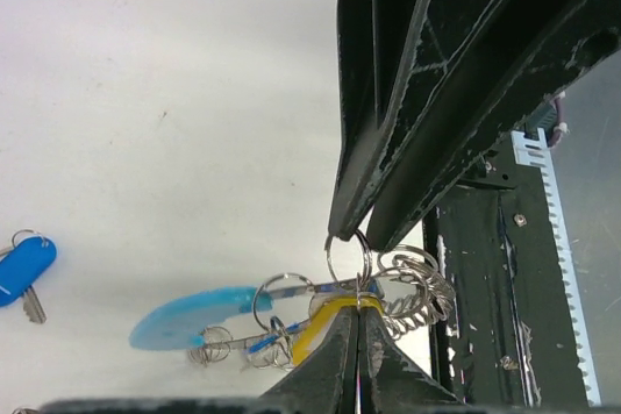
The approach depth from the fingertips to the blue-tagged key near (16, 275) is about 8.0 centimetres.
Measured sideways from the fingers, the position of the blue-tagged key near (16, 275) is 20.1 centimetres left.
